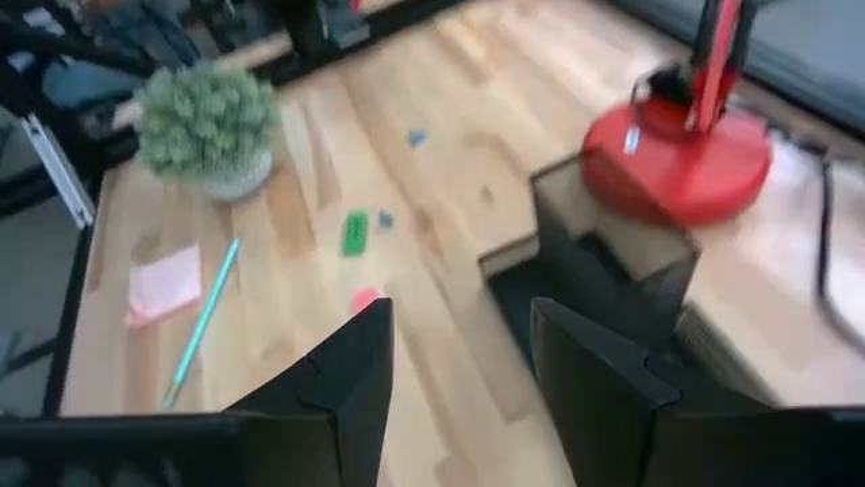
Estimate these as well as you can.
To widen the gap between the pencil seen at x=193, y=344 and the small white sticker seen at x=631, y=140, which way in the picture should the pencil seen at x=193, y=344 be slid, right or left? left
When pixel columns are numbered from the right, which object has the smaller column index, the pencil seen at x=193, y=344 or the small white sticker seen at x=631, y=140? the small white sticker
